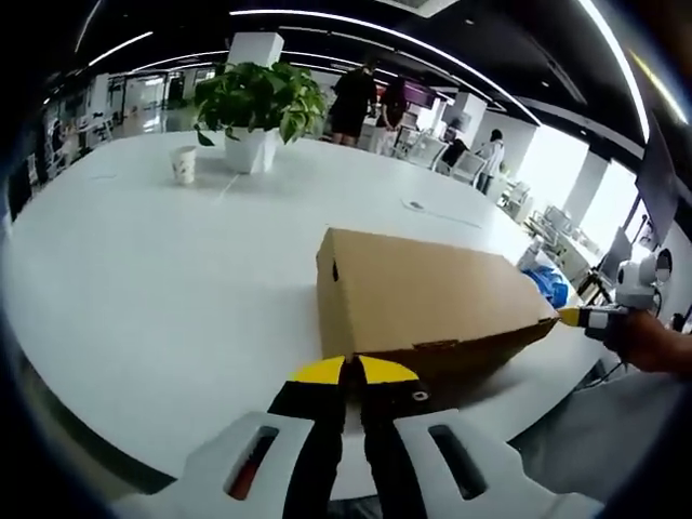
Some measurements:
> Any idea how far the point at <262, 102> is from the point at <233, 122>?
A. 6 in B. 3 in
B
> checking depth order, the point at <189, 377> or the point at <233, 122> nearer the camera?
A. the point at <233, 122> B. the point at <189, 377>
B
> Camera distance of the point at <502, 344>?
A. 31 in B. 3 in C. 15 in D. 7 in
D
